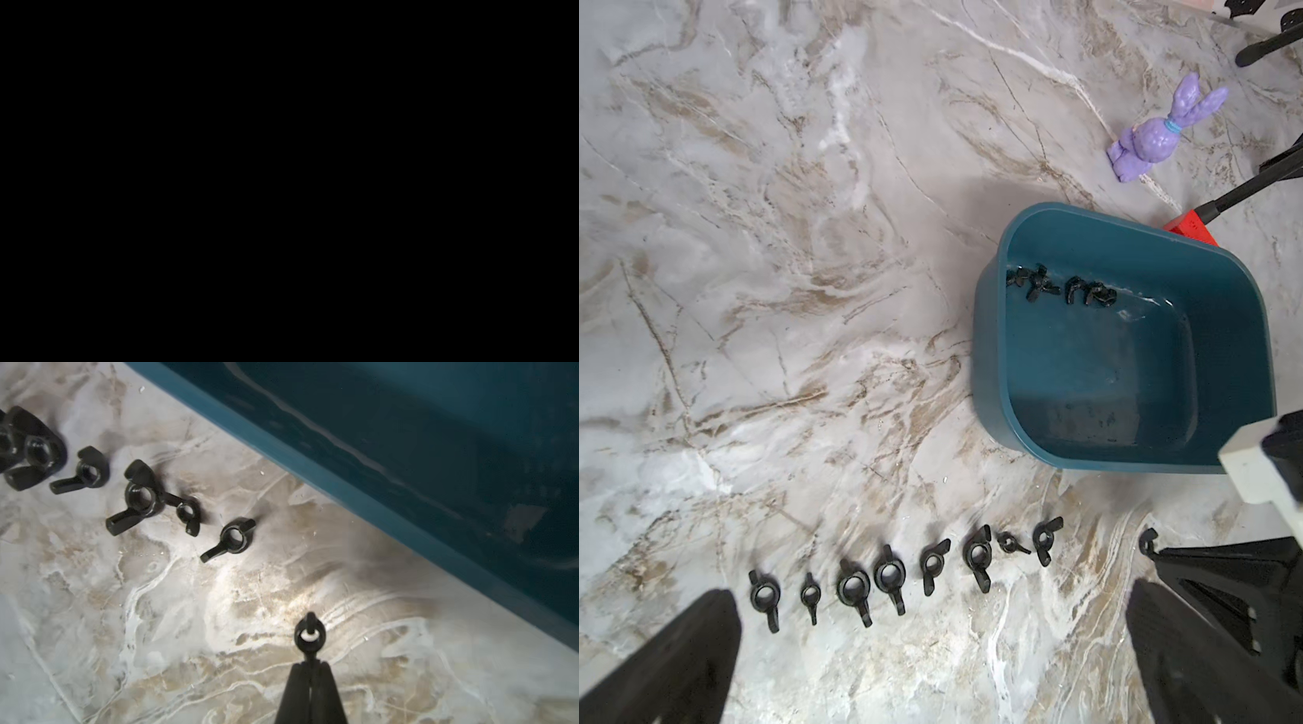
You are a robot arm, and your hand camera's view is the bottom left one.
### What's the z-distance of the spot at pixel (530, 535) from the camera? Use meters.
0.112 meters.

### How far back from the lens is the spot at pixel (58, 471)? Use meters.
0.162 meters.

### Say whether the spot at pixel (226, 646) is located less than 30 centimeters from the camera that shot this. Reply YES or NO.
YES.

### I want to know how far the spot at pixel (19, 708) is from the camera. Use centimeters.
21.2 centimeters.

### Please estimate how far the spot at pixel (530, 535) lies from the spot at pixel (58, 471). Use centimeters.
25.2 centimeters.

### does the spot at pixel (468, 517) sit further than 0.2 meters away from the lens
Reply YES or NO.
NO.

